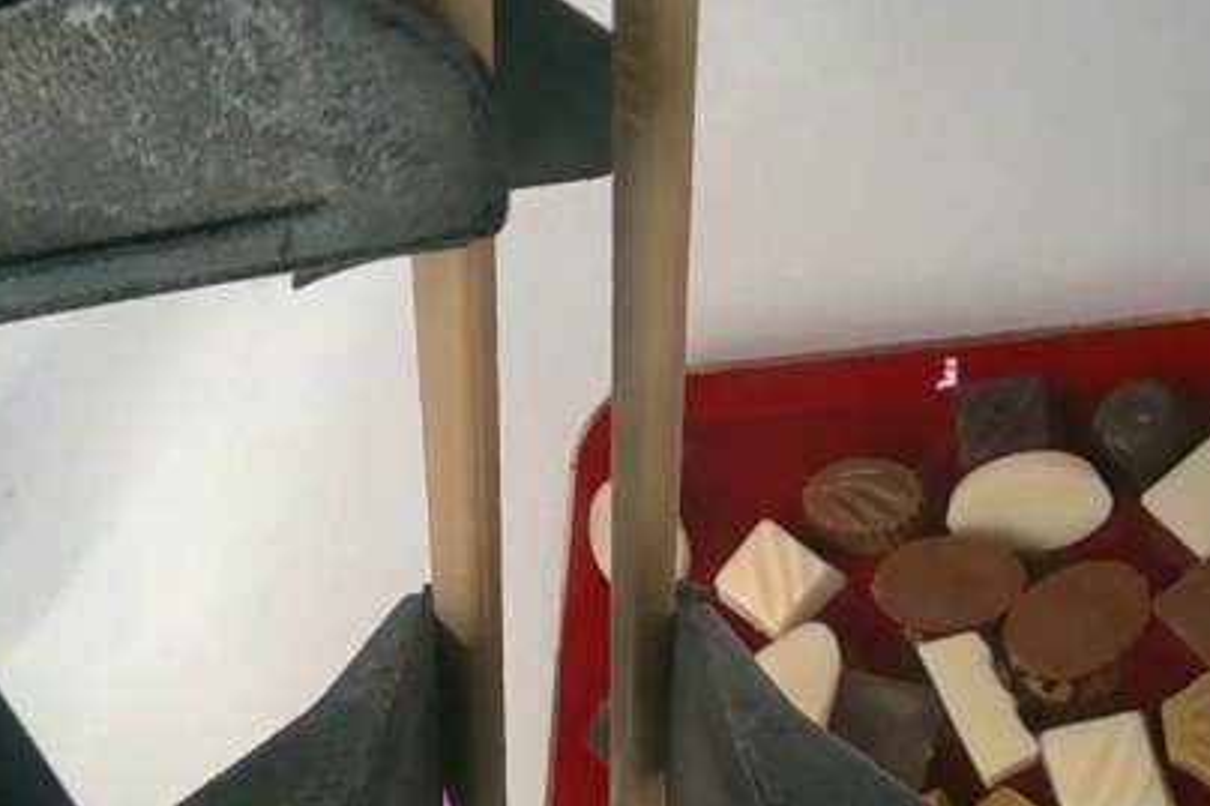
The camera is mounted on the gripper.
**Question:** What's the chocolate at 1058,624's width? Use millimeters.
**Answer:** 25

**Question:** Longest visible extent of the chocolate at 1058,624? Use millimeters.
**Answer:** 36

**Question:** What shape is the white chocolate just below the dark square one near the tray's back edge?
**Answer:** It is oval.

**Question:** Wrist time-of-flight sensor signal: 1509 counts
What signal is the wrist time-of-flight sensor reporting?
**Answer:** 1509 counts

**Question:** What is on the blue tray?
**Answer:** The tray is red; it holds chocolates.

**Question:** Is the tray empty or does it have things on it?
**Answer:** It has things on it.

